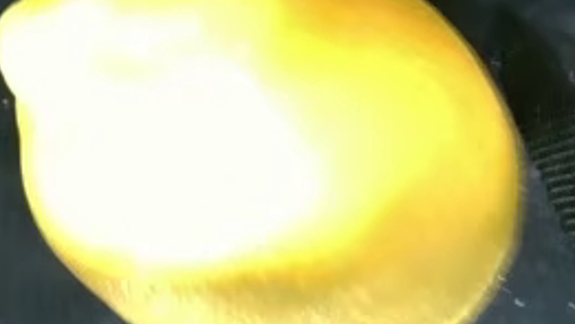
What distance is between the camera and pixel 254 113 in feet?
0.259

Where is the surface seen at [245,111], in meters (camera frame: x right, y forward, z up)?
(-0.005, 0.079, 0.006)

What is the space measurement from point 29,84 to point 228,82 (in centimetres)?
2.5

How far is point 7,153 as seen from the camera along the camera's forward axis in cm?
14.6

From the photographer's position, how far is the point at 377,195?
0.084 meters

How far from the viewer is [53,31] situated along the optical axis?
0.263 ft

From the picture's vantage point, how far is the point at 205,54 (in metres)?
0.077

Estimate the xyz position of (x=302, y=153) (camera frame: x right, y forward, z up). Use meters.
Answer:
(0.001, 0.081, 0.001)

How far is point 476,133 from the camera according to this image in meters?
0.091

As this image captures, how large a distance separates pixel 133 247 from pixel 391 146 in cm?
3.3

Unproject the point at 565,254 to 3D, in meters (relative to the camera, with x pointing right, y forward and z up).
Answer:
(0.067, 0.190, -0.022)

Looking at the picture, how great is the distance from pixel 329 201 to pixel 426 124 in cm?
1.5

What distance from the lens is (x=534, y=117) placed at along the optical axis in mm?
118

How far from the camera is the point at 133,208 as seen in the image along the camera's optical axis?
86mm

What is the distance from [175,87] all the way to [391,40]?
25 mm

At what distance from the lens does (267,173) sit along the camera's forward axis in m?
0.081

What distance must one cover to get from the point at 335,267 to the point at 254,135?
0.74 inches
